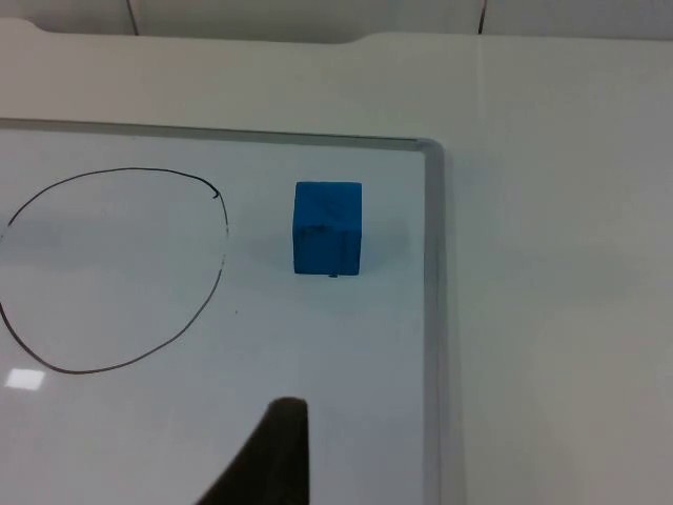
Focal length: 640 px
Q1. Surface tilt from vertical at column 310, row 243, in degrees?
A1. ~1°

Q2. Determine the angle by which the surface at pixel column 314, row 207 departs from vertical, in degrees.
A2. ~89°

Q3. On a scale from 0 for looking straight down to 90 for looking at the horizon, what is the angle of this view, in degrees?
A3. ~42°

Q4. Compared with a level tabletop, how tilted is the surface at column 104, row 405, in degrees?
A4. ~1°

